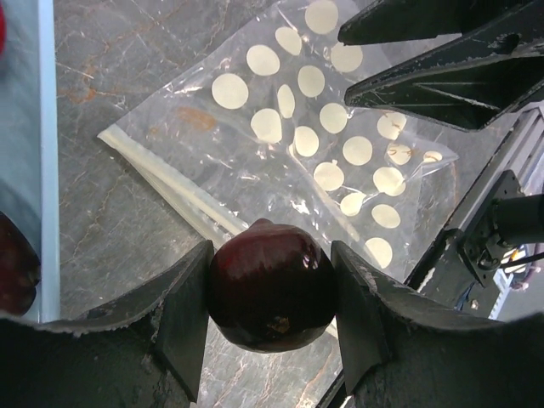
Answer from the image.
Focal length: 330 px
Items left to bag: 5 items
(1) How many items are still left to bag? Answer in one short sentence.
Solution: There are 5 items left to bag.
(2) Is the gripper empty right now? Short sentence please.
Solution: No, it has a round dark object between its fingers.
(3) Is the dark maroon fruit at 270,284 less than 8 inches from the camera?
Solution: yes
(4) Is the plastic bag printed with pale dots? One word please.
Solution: Yes
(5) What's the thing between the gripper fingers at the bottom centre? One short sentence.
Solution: It's a shiny, round, dark maroon object that looks like a fruit or vegetable.
